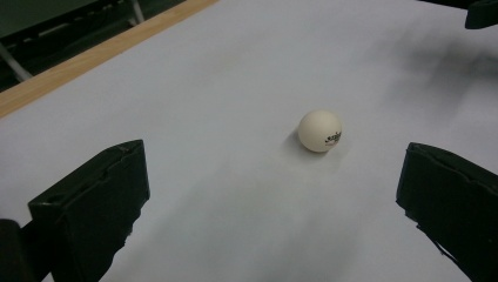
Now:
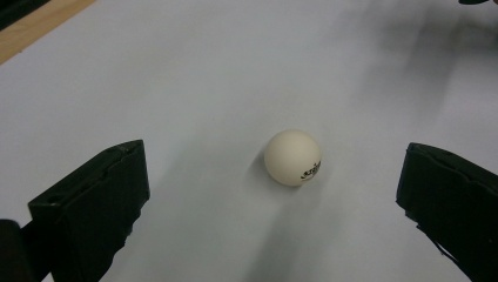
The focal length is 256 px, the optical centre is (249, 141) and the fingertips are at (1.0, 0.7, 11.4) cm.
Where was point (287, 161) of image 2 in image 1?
[314, 129]
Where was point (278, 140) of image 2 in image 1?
[308, 116]
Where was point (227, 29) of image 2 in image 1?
[275, 47]
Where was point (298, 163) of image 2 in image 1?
[323, 131]
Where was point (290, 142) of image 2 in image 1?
[317, 116]
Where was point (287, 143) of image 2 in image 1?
[314, 117]
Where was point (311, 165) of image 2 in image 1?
[333, 132]
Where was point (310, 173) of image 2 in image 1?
[332, 139]
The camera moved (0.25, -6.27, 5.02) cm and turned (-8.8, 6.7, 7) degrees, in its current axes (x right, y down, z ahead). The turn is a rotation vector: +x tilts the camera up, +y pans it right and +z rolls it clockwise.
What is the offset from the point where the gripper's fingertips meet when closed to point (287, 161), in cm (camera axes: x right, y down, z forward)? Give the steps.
Same point in image 1: (314, 129)
Lens distortion: small
Without the rotation = (314, 129) rotated by (8.8, -6.7, -7) degrees = (280, 84)
Parallax in y = 84 - 161 = -77 px
Pixels from centre = 84 - 141 = -57 px
Depth = (focal length * move down - pixels from centre * move ahead) / parallax = (256 * (-6.27) - (-57) * 5.02) / (-77) = (-1605.12 - (-286.14)) / (-77) = -1318.98 / (-77) = 17.1 cm
Right of the camera = (x - centre x) * depth / focal length = (287 - 249) * 17.1 / 256 = 2.5 cm
Down from the camera = (y - centre y) * depth / focal length = (161 - 141) * 17.1 / 256 = 1.3 cm
From the fingertips = (right, down, depth) - fingertips = (2.5, 1.3, 17.1) - (1.0, 0.7, 11.4) = (1.5, 0.6, 5.7) cm
If I closed now, would that point be between the fingertips? no
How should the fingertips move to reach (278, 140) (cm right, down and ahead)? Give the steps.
Same point in image 1: (308, 116)
Lens distortion: small
Without the rotation = (308, 116) rotated by (8.8, -6.7, -7) degrees = (273, 71)
Parallax in y = 71 - 140 = -69 px
Pixels from centre = 71 - 141 = -70 px
Depth = (focal length * move down - pixels from centre * move ahead) / parallax = (256 * (-6.27) - (-70) * 5.02) / (-69) = (-1605.12 - (-351.4)) / (-69) = -1253.72 / (-69) = 18.2 cm
Right of the camera = (x - centre x) * depth / focal length = (278 - 249) * 18.2 / 256 = 2.1 cm
Down from the camera = (y - centre y) * depth / focal length = (140 - 141) * 18.2 / 256 = -0.1 cm
From the fingertips = (right, down, depth) - fingertips = (2.1, -0.1, 18.2) - (1.0, 0.7, 11.4) = (1.1, -0.8, 6.8) cm
If I closed now, would that point be between the fingertips? no
